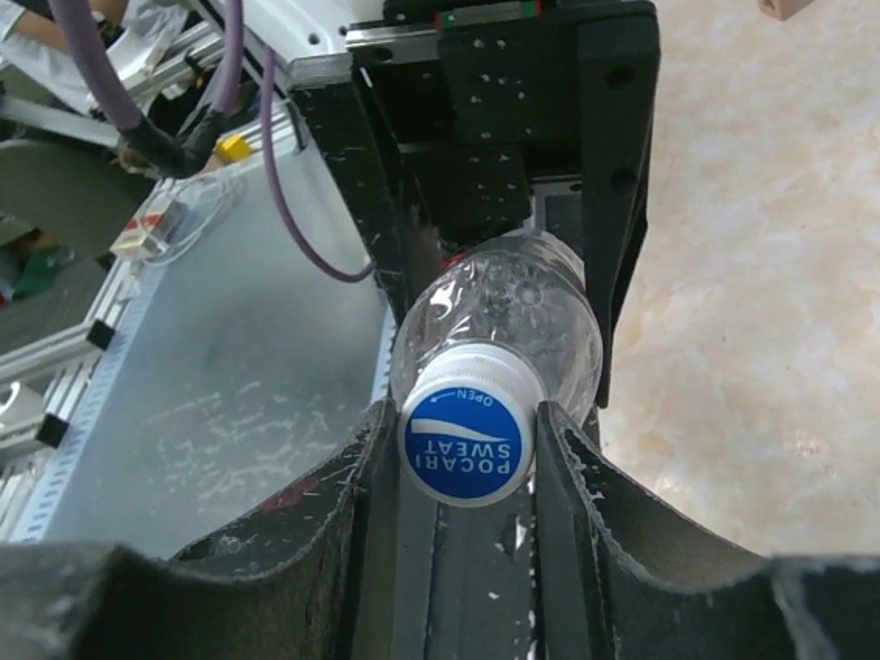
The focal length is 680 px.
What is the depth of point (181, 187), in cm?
88.8
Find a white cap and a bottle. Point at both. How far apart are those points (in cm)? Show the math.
White cap: pixel (478, 391), depth: about 13.5 cm
Bottle: pixel (497, 343), depth: about 15.9 cm
Difference in the image plane: about 1.0 cm
Depth difference = 15.9 - 13.5 = 2.4 cm
Straight-line distance = sqrt(difference in the image plane^2 + depth difference^2) = sqrt(1.0^2 + 2.4^2) = 2.6 cm
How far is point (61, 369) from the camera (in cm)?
75.2
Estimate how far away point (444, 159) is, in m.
0.233
